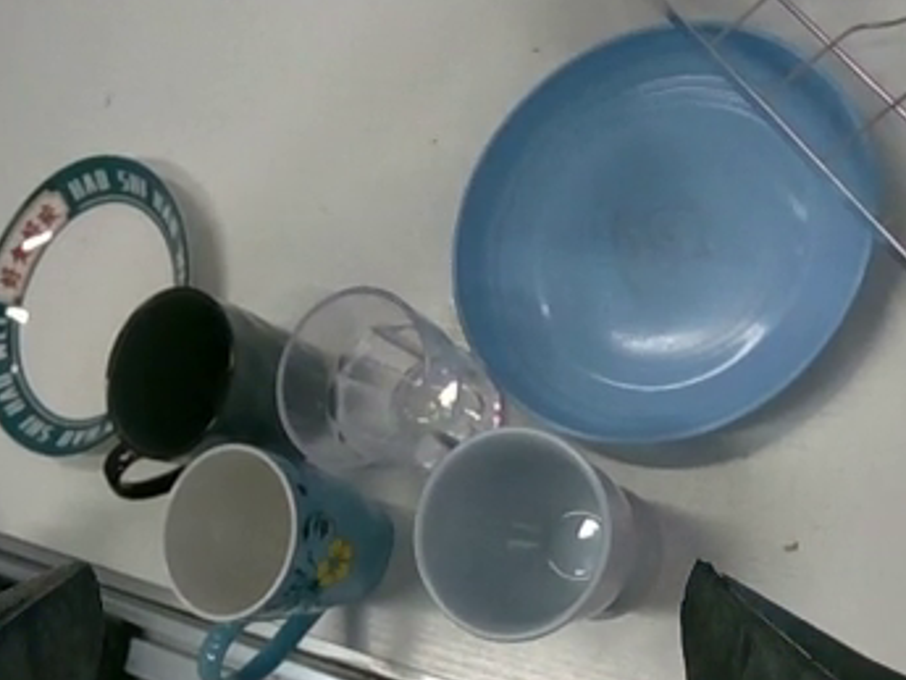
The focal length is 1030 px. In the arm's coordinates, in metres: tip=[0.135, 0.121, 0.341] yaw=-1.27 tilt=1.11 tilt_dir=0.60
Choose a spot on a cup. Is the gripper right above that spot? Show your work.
Cup: pixel (271, 505)
Going straight down, the gripper lands at: (828, 614)
Gap right in the image: about -0.237 m
Gap up in the image: about 0.053 m
Image right, in the arm's axes = (cos(yaw), sin(yaw)) = (cos(-1.27), sin(-1.27)) = (0.296, -0.955)
Image up, in the arm's axes = (-sin(yaw), cos(yaw)) = (0.955, 0.296)
Move = gap right * image right + gap up * image up = -0.237 * (0.296, -0.955) + 0.053 * (0.955, 0.296) = (-0.020, 0.242) m
Goal = tip + move = (0.135, 0.121) + (-0.020, 0.242) = (0.115, 0.363) m
Distance to move = sqrt((-0.020)^2 + 0.242^2) = 0.243 m
Lined up (within 0.02 m)? 0.243 >= 0.02, so no
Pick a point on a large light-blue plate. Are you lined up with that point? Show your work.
Large light-blue plate: pixel (660, 261)
Going straight down, the gripper lands at: (828, 614)
Gap right in the image: about -0.066 m
Gap up in the image: about 0.167 m
Image right, in the arm's axes = (cos(yaw), sin(yaw)) = (cos(-1.27), sin(-1.27)) = (0.296, -0.955)
Image up, in the arm's axes = (-sin(yaw), cos(yaw)) = (0.955, 0.296)
Move = gap right * image right + gap up * image up = -0.066 * (0.296, -0.955) + 0.167 * (0.955, 0.296) = (0.140, 0.112) m
Goal = tip + move = (0.135, 0.121) + (0.140, 0.112) = (0.275, 0.233) m
Distance to move = sqrt(0.140^2 + 0.112^2) = 0.179 m
Lined up (within 0.02 m)? 0.179 >= 0.02, so no
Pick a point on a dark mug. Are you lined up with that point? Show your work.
Dark mug: pixel (195, 361)
Going straight down, the gripper lands at: (828, 614)
Gap right in the image: about -0.313 m
Gap up in the image: about 0.140 m
Image right, in the arm's axes = (cos(yaw), sin(yaw)) = (cos(-1.27), sin(-1.27)) = (0.296, -0.955)
Image up, in the arm's axes = (-sin(yaw), cos(yaw)) = (0.955, 0.296)
Move = gap right * image right + gap up * image up = -0.313 * (0.296, -0.955) + 0.140 * (0.955, 0.296) = (0.041, 0.340) m
Goal = tip + move = (0.135, 0.121) + (0.041, 0.340) = (0.176, 0.461) m
Distance to move = sqrt(0.041^2 + 0.340^2) = 0.342 m
Lined up (within 0.02 m)? 0.342 >= 0.02, so no
